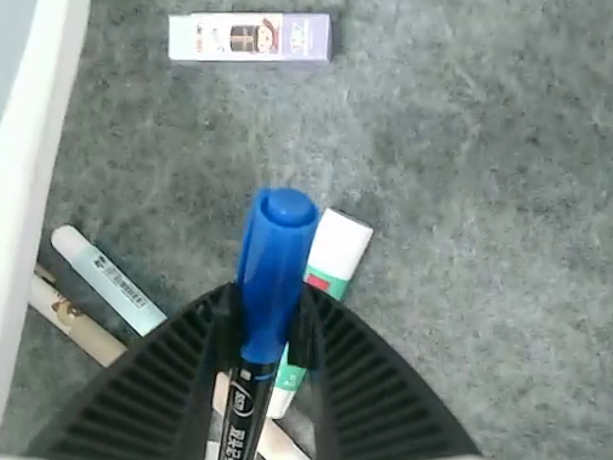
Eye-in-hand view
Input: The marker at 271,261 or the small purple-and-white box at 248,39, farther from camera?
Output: the small purple-and-white box
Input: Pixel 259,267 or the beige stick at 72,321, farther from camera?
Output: the beige stick at 72,321
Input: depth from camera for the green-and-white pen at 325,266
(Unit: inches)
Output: 8.2 inches
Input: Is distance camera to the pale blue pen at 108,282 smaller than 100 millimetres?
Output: no
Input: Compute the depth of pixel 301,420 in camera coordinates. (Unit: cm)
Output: 22.8 centimetres
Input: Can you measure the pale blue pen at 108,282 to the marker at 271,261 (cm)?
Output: 13.7 centimetres
